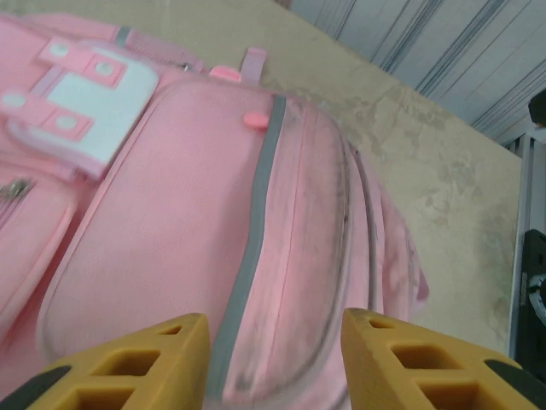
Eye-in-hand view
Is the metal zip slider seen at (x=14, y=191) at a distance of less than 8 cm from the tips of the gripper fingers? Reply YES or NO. NO.
